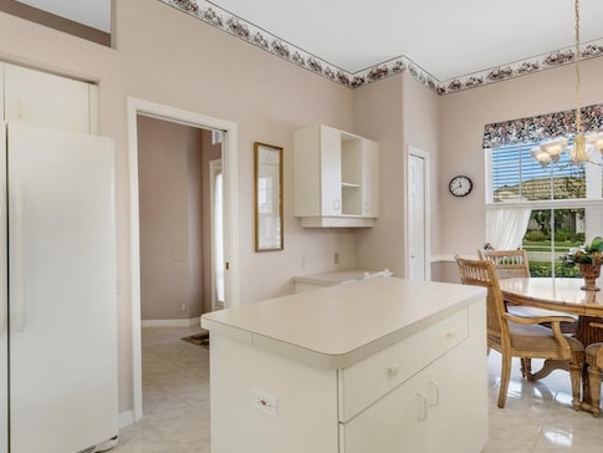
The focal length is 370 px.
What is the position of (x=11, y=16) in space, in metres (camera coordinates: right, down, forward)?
(-1.55, -1.12, 1.85)

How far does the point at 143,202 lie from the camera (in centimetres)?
479

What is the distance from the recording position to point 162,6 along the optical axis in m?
2.63

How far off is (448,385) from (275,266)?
80.2 inches

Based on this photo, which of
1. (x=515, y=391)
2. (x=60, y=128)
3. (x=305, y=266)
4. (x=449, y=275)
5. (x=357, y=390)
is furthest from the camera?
(x=449, y=275)

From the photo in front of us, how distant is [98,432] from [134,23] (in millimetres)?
2588

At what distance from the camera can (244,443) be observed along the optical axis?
4.37 feet

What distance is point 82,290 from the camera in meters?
1.93

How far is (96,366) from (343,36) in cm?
342

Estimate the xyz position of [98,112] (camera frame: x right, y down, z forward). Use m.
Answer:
(-1.28, -0.72, 2.24)

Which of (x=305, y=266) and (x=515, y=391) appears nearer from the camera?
(x=515, y=391)

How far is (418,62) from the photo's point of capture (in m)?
4.25

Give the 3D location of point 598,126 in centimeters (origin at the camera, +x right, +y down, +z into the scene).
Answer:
(289, -98, 398)

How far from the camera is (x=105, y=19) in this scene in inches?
92.5

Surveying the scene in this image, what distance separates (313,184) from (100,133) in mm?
1928

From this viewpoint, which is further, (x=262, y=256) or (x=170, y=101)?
(x=262, y=256)

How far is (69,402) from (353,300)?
5.20 feet

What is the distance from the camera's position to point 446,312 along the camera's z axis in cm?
168

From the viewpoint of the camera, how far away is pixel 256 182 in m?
3.33

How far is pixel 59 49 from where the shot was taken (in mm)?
2026

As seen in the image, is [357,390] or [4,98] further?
[4,98]

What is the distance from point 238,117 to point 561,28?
121 inches

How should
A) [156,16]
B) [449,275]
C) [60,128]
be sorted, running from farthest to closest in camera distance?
[449,275] → [156,16] → [60,128]
